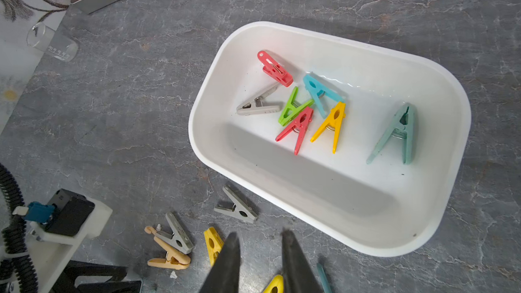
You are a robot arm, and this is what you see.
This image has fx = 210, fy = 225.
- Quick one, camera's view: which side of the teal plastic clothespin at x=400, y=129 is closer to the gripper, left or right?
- left
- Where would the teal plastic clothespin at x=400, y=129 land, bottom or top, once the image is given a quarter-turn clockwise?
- bottom
